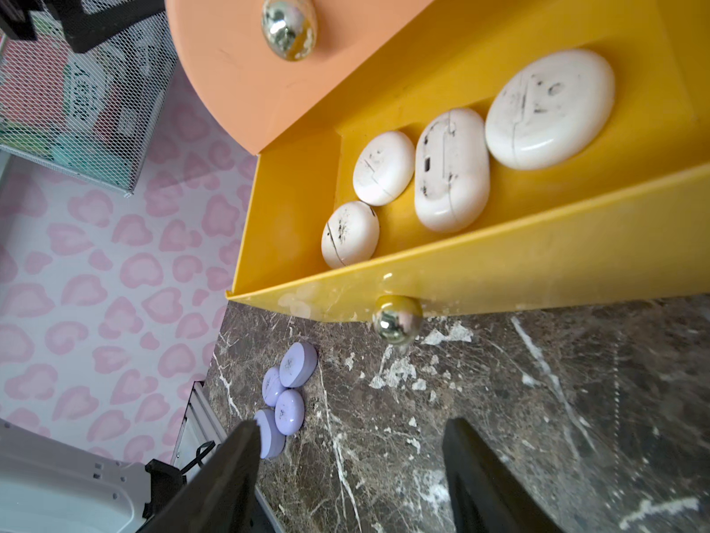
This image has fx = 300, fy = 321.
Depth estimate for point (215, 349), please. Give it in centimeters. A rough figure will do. I'd estimate 63 centimeters.
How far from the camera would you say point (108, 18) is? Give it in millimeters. Depth: 193 millimeters.
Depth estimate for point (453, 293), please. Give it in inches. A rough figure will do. Around 5 inches.
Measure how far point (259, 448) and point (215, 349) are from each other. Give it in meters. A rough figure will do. I'd say 0.61 meters.
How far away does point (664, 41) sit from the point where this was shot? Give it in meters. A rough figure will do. 0.12 meters, roughly.
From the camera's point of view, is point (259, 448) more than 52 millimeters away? Yes.
